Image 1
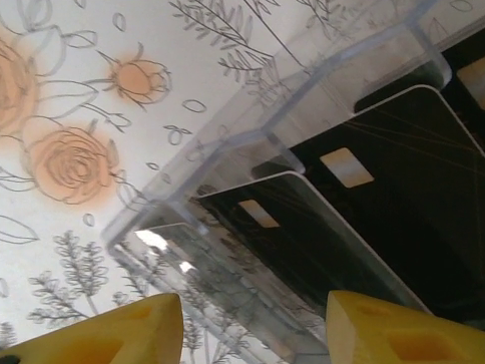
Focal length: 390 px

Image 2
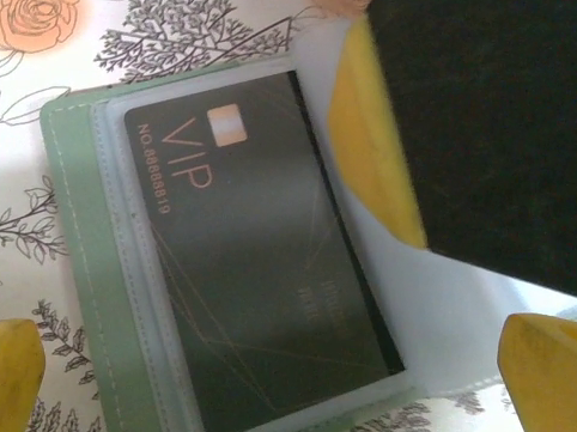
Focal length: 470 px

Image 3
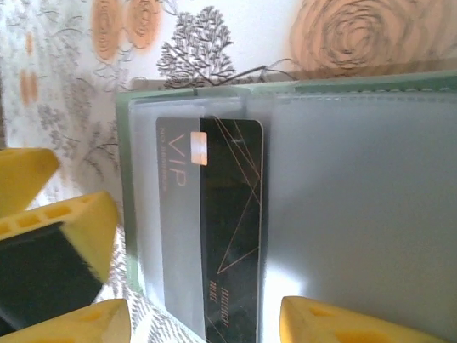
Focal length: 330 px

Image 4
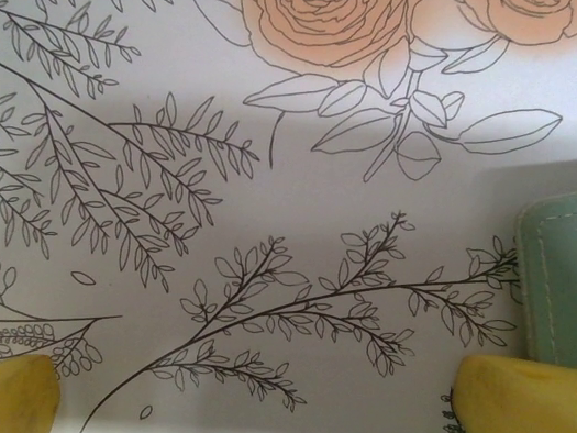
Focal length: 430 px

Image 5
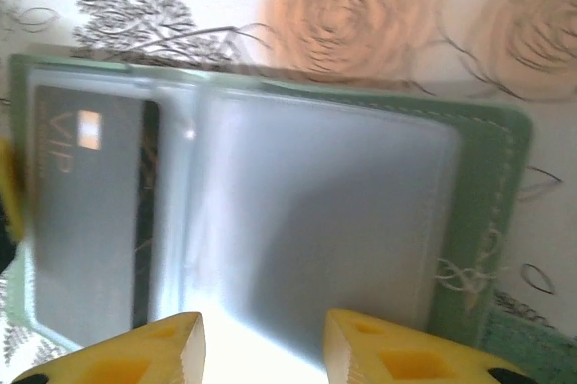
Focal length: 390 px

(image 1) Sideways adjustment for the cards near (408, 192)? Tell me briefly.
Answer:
3.4 centimetres right, more or less.
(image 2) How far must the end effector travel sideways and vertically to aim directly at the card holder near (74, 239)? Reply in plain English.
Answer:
5.1 centimetres left and 0.2 centimetres up in the end effector's frame.
